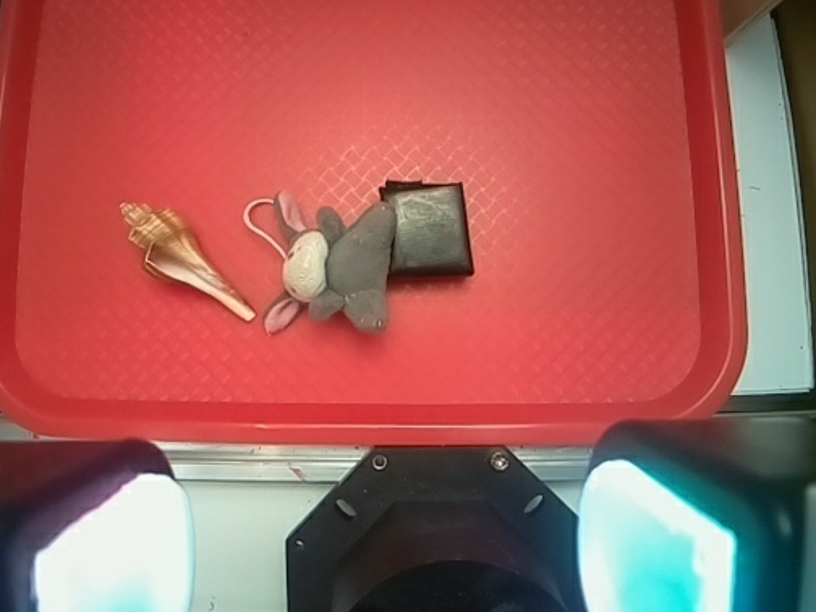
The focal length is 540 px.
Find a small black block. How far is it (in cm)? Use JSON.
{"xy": [428, 229], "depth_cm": 27.0}
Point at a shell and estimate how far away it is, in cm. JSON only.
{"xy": [180, 255], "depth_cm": 27.5}
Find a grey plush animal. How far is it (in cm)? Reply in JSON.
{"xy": [335, 267], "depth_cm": 25.3}
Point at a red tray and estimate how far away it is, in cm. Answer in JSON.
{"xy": [551, 128], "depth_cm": 30.0}
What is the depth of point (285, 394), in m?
0.29
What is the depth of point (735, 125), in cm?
30.1
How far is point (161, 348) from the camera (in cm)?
29.4
